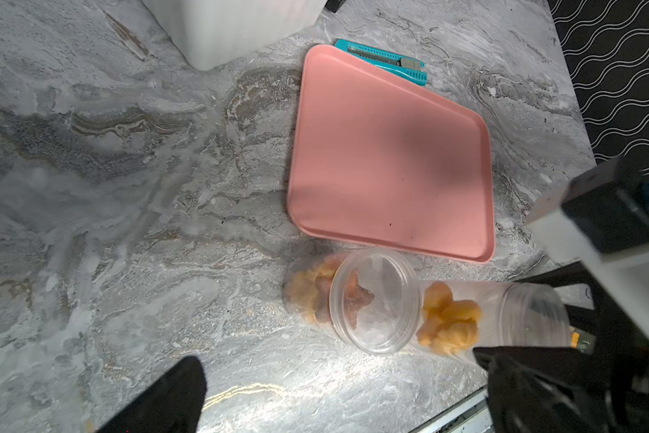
Determine the displacement, expressed in the gripper frame, that brings the fingertips to the teal cutter located at (381,57).
Answer: I'd say 0.047 m right, 0.079 m up and 0.381 m forward.
how far is the tray located at (389,156) in front of gripper along the direction its pointing
Answer: Looks like 0.304 m.
distance left right from fingers to the tray located at (389,156)?
Answer: From here, 0.054 m right.
